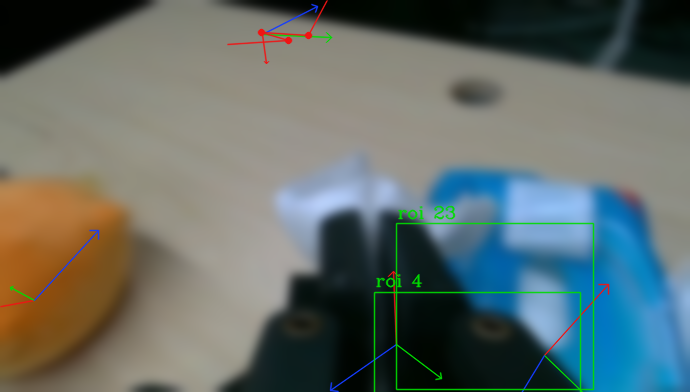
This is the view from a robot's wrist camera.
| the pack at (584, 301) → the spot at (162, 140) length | 38.1 centimeters |
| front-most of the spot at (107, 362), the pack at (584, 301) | the pack at (584, 301) |
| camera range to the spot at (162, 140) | 44.6 centimeters |
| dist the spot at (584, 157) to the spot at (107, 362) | 36.4 centimeters |
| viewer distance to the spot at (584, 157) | 37.3 centimeters |
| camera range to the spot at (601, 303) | 20.0 centimeters |
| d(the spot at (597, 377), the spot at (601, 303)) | 3.4 centimeters |
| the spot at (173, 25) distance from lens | 67.1 centimeters |
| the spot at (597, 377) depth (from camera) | 17.8 centimeters |
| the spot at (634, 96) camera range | 42.9 centimeters |
